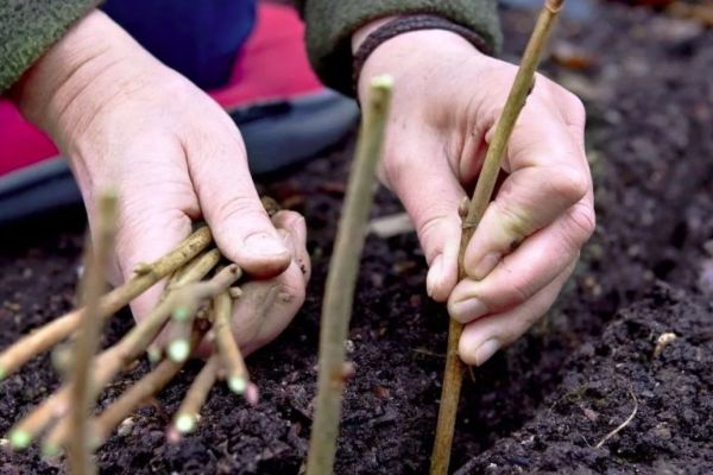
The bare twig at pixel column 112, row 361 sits 26 inches from the camera.
